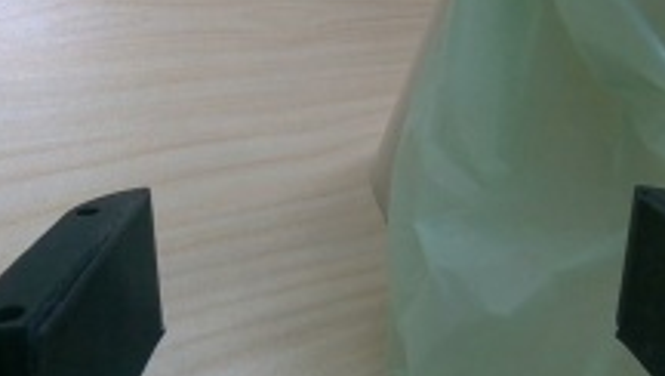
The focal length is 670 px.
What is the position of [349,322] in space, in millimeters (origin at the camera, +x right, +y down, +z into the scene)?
(5, 39, 197)

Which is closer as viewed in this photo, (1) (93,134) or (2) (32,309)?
(2) (32,309)

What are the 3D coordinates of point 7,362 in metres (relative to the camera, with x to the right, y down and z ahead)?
(-0.032, 0.017, 0.066)

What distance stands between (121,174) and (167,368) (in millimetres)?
65

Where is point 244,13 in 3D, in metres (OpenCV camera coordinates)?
(-0.036, -0.071, 0.270)

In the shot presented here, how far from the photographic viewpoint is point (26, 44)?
229mm

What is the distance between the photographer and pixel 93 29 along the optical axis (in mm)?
243

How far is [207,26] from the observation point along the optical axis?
10.25 inches

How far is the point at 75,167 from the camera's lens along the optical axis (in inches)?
8.02

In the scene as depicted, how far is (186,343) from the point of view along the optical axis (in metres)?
0.179

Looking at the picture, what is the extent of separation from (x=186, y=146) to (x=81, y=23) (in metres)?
0.067

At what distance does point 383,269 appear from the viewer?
0.211 m

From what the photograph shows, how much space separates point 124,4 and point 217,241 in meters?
0.111

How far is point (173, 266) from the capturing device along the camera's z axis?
0.631 feet

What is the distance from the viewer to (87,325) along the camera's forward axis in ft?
0.255

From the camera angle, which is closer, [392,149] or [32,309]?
[32,309]

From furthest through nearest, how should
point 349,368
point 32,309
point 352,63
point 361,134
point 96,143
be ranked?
point 352,63, point 361,134, point 96,143, point 349,368, point 32,309

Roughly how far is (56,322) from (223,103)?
17.3cm

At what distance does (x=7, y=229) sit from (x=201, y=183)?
57 millimetres

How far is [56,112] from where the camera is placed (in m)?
0.215

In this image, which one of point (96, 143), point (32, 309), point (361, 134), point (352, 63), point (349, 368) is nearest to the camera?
point (32, 309)

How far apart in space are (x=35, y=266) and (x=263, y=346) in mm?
113

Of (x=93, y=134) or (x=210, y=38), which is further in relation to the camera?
(x=210, y=38)
